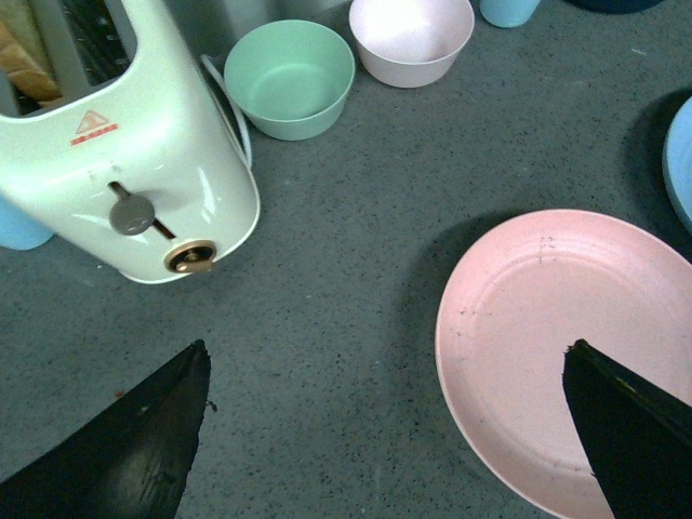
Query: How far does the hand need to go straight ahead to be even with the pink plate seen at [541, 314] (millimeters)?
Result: 201 mm
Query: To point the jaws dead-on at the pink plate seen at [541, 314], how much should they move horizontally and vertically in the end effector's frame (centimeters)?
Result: right: 14.8 cm, down: 13.6 cm
